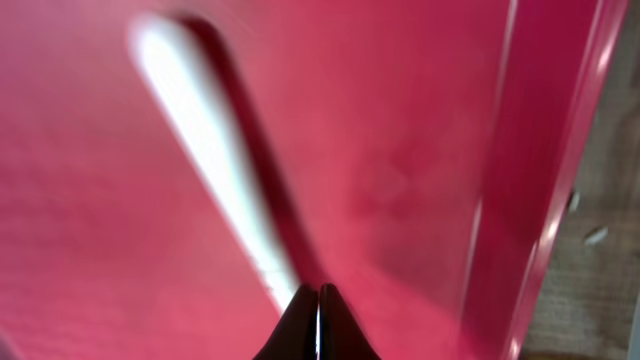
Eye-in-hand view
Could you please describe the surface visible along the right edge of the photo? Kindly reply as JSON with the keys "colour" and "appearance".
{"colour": "greyish brown", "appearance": "wood-like, with a few small pale bits on it"}

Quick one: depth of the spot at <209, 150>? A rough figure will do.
4 inches

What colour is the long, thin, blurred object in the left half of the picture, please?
White

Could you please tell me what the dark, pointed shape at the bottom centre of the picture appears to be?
It appears to be the tip of the gripper that the camera is mounted on.

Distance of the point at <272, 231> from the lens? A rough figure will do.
5 inches

